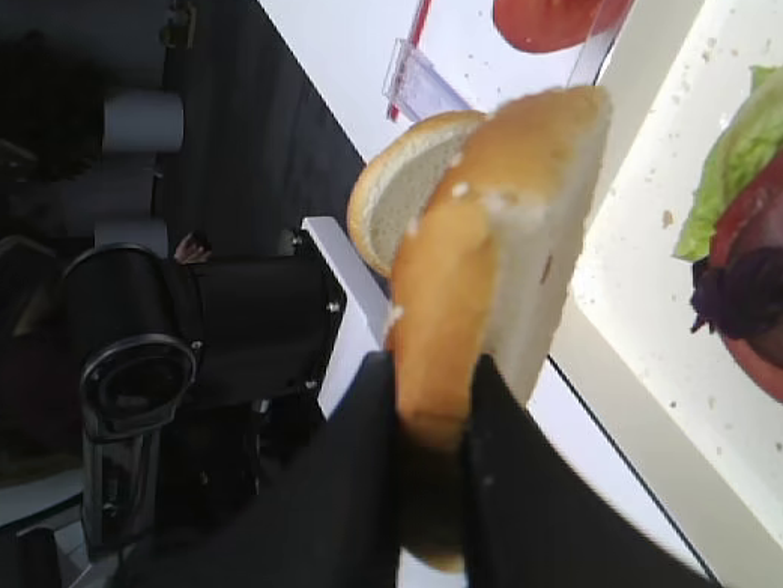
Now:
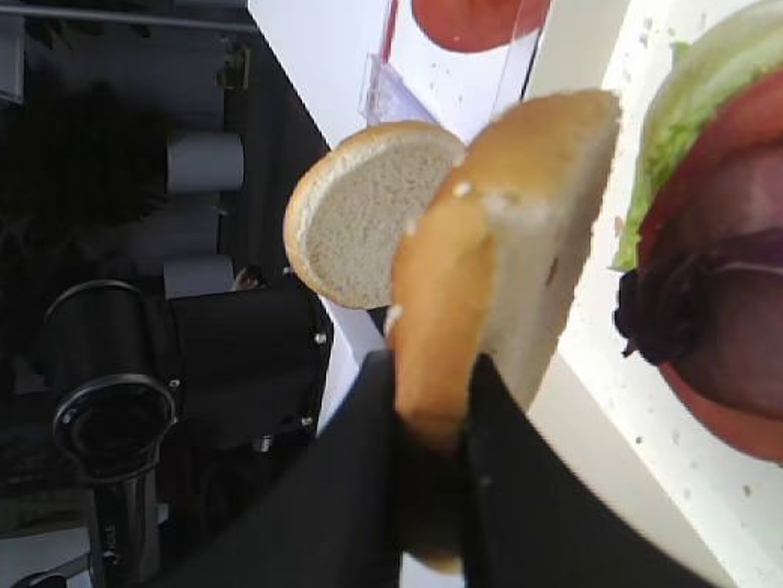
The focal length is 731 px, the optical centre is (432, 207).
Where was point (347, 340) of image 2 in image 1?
[362, 310]
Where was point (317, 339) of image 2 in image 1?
[330, 307]
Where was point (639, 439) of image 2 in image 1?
[673, 404]
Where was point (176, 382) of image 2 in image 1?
[198, 344]
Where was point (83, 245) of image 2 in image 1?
[10, 201]
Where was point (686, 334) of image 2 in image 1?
[771, 315]
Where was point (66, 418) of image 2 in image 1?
[95, 375]
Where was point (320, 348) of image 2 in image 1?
[332, 316]
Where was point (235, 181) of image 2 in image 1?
[174, 142]
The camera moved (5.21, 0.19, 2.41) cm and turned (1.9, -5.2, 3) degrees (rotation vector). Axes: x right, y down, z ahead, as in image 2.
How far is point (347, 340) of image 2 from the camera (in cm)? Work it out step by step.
In image 1: (362, 310)
Lens distortion: small
With the camera's turn undone = (362, 310) rotated by (-1.9, 5.2, -3) degrees = (434, 336)
Disparity in x = 434 - 347 = 87 px
Pixels from centre = 434 - 432 = 2 px
Depth = (focal length * move right - pixels from centre * move ahead) / disparity = (731 * 5.21 - 2 * 2.41) / 87 = (3808.51 - 4.82) / 87 = 3803.69 / 87 = 43.7 cm
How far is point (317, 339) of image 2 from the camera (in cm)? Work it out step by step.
In image 1: (330, 307)
Lens distortion: small
With the camera's turn undone = (330, 307) rotated by (-1.9, 5.2, -3) degrees = (403, 334)
Disparity in x = 403 - 317 = 86 px
Pixels from centre = 403 - 432 = -29 px
Depth = (focal length * move right - pixels from centre * move ahead) / disparity = (731 * 5.21 - (-29) * 2.41) / 86 = (3808.51 - (-69.89)) / 86 = 3878.4 / 86 = 45.1 cm
